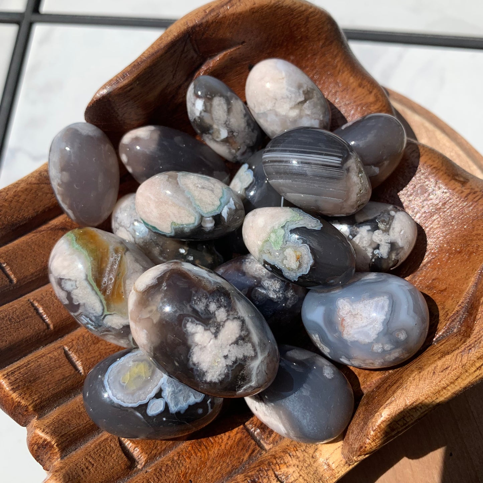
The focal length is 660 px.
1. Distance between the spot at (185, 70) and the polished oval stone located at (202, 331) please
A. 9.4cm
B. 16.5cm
A. 9.4cm
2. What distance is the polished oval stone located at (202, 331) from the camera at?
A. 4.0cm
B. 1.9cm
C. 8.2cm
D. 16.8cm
D. 16.8cm
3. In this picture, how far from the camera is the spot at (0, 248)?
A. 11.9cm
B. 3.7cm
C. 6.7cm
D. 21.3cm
D. 21.3cm
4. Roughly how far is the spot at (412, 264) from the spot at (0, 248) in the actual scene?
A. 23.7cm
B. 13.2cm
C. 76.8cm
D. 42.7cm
B. 13.2cm
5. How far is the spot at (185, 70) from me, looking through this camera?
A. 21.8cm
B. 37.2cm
A. 21.8cm
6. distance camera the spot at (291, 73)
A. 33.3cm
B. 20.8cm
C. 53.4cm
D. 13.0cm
B. 20.8cm
